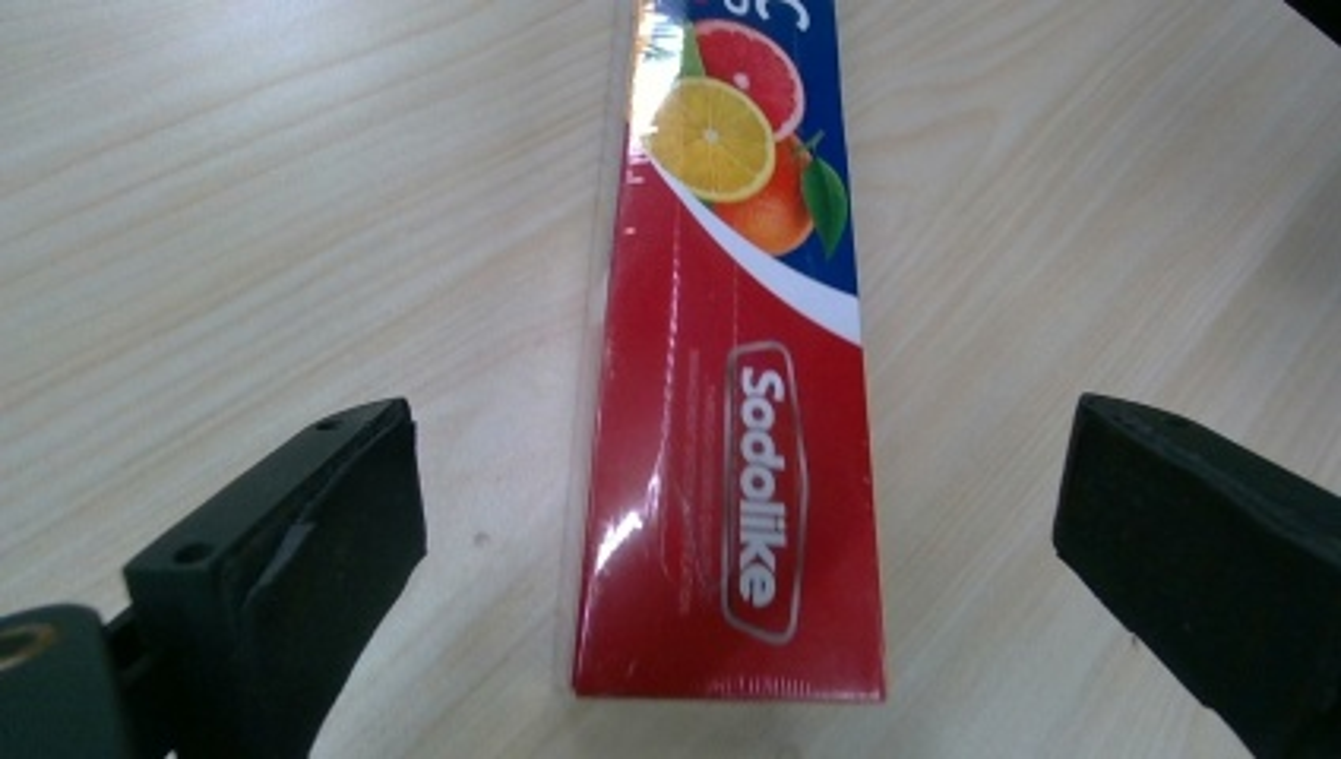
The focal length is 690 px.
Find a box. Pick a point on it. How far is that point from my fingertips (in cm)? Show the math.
Where the fingertips would meet: at (729, 425), depth ~ 11.4 cm
Box: at (729, 605), depth ~ 11.4 cm
Ahead = object depth - fingertip depth = 11.4 - 11.4 = 0.0 cm
Right of the fingertips ~ 0.0 cm
Down from the fingertips ~ 3.0 cm
Distance = sqrt(ahead**2 + right**2 + down**2) = sqrt(0.0**2 + 0.0**2 + 3.0**2) = 3.0 cm
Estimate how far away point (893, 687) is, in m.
0.16
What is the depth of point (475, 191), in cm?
18.9
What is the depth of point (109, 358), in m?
0.15
